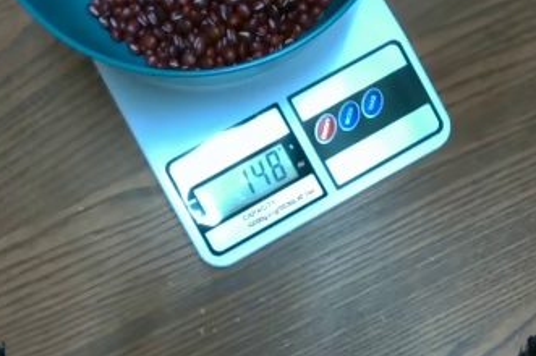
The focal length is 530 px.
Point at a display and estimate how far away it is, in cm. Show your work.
Pixel: (268, 170)
Edges: (202, 207), (290, 159)
Size in the image = sqrt((290 - 202)^2 + (207 - 159)^2) = 100 px
Physical size ≈ 5.2 cm
Depth = focal length * physical size / size in the image = 530 * 5.2 / 100 = 27.6 cm
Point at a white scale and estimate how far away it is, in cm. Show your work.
Pixel: (271, 138)
Edges: (152, 170), (403, 35)
Size in the image = sqrt((403 - 152)^2 + (170 - 35)^2) = 285 px
Physical size ≈ 15.1 cm
Depth = focal length * physical size / size in the image = 530 * 15.1 / 285 = 28.1 cm
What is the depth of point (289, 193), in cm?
27.6
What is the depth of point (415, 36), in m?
0.304
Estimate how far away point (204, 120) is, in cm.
27.5
